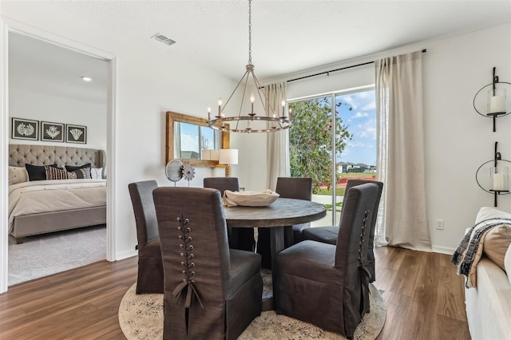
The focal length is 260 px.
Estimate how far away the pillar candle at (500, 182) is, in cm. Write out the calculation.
Endpoints: (499, 172), (499, 191)
Real size ≈ 20.5 cm
Size in pixels = 191 - 172 = 19 px
Depth = focal length * real size / size in pixels = 260 * 20.5 / 19 = 280.5 cm
